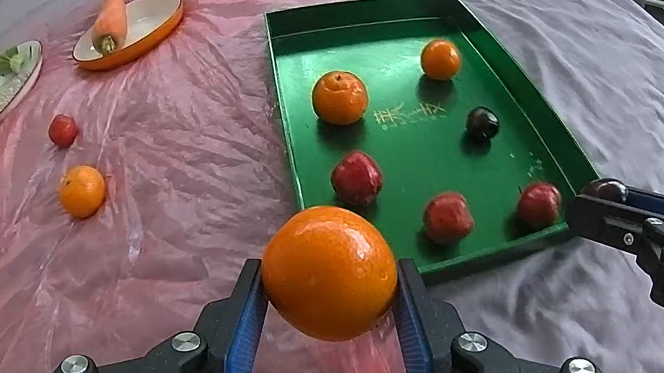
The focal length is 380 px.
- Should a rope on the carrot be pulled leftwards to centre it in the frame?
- No
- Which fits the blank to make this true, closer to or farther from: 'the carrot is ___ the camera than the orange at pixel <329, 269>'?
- Farther from
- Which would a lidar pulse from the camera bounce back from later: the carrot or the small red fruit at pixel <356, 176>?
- The carrot
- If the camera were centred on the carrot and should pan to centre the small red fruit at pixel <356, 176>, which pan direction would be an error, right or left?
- Left
